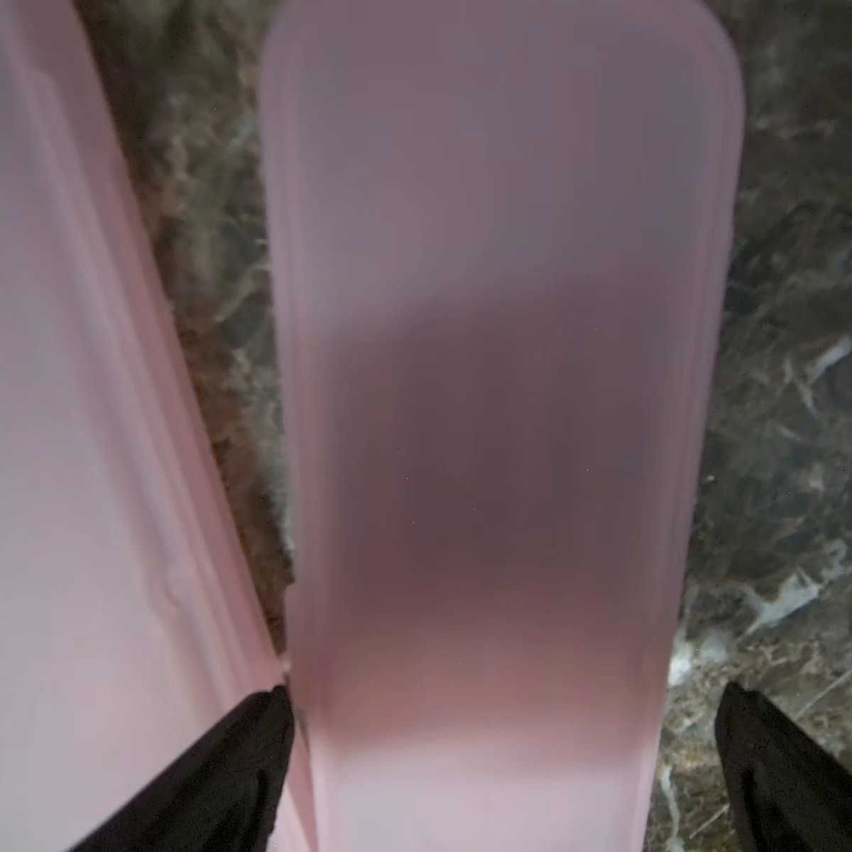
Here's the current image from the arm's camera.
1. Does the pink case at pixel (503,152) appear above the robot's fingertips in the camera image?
Yes.
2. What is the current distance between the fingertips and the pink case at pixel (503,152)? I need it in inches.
3.9 inches.
